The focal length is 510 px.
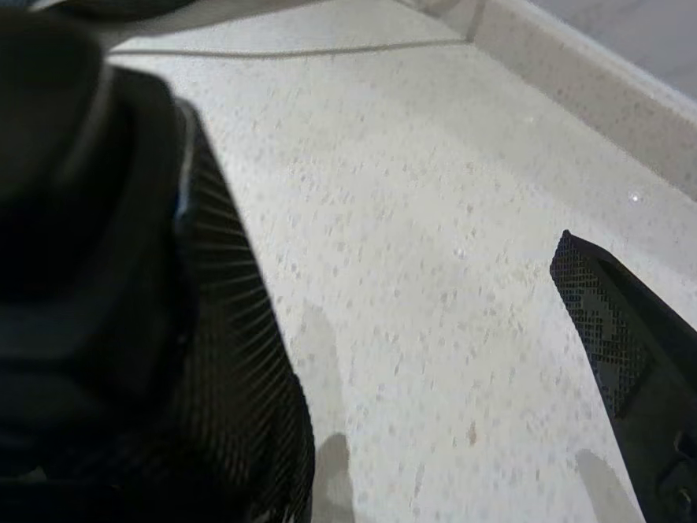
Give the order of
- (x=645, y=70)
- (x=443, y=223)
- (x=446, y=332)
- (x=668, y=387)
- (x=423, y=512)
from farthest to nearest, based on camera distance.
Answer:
(x=645, y=70), (x=443, y=223), (x=446, y=332), (x=423, y=512), (x=668, y=387)

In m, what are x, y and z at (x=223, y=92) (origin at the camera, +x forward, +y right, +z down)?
(0.343, -0.085, -0.114)

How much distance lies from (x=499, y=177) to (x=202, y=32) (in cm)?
24.7

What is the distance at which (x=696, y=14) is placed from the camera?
322mm

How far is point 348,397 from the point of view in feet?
0.734

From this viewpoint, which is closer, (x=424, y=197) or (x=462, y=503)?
(x=462, y=503)

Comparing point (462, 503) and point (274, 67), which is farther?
point (274, 67)

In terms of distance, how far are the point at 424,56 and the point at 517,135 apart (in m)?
0.109

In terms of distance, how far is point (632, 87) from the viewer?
1.162ft

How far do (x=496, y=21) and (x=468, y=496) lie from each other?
366 mm

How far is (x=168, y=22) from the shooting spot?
390 millimetres

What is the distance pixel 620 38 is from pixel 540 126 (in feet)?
0.254

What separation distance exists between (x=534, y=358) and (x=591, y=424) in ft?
0.123

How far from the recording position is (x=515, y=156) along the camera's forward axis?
1.158 ft

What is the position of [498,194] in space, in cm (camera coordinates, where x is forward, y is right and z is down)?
(32.5, 9.5, -4.2)

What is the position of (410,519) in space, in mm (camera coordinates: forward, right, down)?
(195, 24, 100)

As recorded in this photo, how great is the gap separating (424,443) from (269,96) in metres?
0.248

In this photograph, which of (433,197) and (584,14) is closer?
(433,197)

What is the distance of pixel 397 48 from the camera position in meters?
0.419

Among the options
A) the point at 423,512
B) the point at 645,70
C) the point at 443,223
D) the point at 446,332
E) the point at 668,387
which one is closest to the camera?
the point at 668,387

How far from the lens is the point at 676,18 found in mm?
330

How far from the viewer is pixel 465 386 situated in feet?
0.772

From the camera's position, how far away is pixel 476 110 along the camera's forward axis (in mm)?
381
